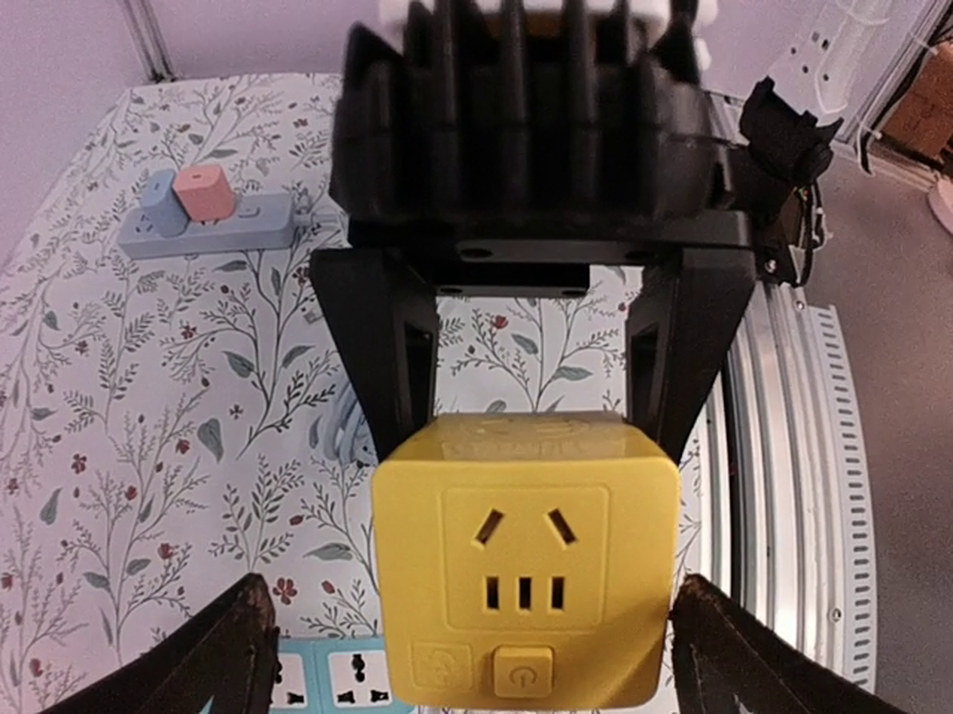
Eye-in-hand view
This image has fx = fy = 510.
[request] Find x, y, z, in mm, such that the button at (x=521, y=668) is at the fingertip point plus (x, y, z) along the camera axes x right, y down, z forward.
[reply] (10, 11, -5)
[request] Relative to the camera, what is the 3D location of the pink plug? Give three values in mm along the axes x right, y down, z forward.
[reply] (-215, -128, 355)
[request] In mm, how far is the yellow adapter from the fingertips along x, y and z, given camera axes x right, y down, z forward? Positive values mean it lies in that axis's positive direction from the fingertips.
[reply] (10, -20, -3)
